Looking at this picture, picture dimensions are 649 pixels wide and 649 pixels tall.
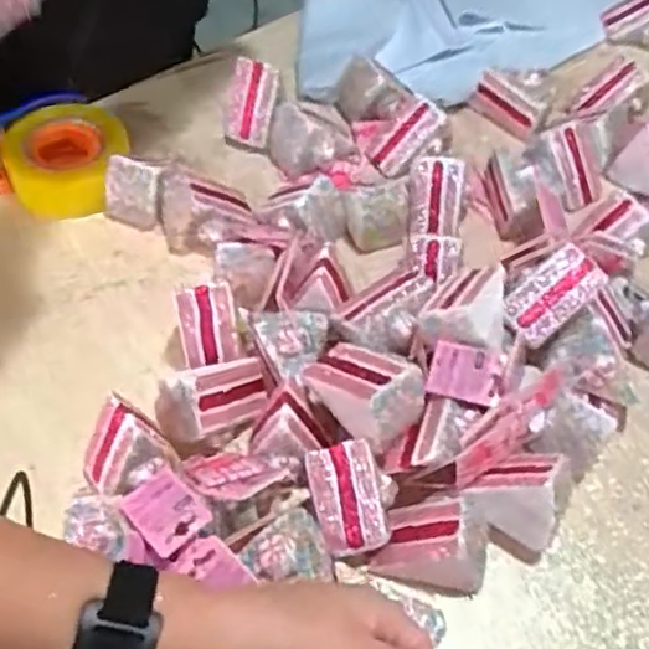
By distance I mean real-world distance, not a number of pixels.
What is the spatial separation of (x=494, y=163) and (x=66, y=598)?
2.098 feet

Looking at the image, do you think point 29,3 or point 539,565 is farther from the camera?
point 539,565

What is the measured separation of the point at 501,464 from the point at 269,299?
248 millimetres

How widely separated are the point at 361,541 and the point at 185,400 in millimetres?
175

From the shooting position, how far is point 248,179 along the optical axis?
2.832ft

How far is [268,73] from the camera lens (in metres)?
0.816

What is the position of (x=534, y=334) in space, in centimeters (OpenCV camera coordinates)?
(18.1, 0.9, 66.3)

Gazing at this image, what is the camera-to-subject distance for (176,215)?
75.4 centimetres

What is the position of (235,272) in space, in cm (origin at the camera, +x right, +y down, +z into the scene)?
(-8.2, -4.7, 71.0)

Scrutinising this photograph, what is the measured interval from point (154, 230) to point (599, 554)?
51.6 cm

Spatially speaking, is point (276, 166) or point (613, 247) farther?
point (276, 166)

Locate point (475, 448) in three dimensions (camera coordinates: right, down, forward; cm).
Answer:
(11.4, 9.4, 57.6)

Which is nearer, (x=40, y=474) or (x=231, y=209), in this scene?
(x=40, y=474)

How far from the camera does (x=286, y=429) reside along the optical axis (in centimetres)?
58.2

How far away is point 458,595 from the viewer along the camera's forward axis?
0.590 m

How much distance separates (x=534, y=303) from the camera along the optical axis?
0.657m

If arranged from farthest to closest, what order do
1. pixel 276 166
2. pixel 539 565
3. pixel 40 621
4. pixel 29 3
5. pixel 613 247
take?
pixel 276 166
pixel 613 247
pixel 539 565
pixel 29 3
pixel 40 621

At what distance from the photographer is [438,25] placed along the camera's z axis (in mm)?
957

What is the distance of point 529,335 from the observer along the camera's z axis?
0.663m

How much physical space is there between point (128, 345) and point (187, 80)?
0.342 meters

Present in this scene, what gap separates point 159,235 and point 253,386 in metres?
0.222

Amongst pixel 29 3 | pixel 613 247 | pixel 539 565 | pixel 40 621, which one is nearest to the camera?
pixel 40 621

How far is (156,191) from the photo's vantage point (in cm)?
76.5
